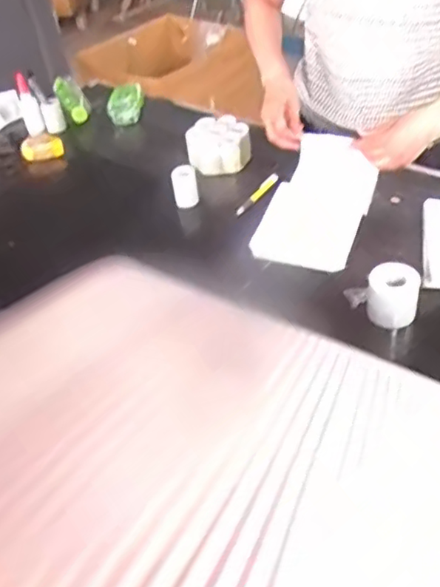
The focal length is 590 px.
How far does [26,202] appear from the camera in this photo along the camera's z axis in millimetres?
1180

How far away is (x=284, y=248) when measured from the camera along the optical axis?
954 millimetres

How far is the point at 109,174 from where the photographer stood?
47.68 inches

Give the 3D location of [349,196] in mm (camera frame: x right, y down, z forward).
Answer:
(229, -172, 1026)

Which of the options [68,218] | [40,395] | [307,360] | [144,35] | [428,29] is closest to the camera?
[40,395]

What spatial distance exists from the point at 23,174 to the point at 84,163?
0.398 ft

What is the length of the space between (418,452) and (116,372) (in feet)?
0.731

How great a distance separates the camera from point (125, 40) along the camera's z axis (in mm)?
2462

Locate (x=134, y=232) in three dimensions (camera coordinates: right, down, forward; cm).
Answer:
(-17.7, -12.7, 124.3)

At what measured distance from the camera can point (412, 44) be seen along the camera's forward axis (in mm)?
1029

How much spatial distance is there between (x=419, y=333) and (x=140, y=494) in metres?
0.569

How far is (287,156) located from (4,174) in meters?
0.567

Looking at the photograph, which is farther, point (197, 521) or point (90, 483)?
point (197, 521)

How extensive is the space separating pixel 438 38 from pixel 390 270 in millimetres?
514

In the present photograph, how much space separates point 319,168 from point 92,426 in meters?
0.802

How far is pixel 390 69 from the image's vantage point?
106.3 centimetres

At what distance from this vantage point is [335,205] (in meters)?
1.024

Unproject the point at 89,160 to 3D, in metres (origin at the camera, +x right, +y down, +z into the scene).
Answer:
(-0.269, -0.276, 1.236)

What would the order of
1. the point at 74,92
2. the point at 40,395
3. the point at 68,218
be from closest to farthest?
the point at 40,395
the point at 68,218
the point at 74,92

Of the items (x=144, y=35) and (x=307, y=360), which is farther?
(x=144, y=35)

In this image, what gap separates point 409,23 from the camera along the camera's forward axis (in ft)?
3.320

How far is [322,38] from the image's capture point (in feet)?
3.688
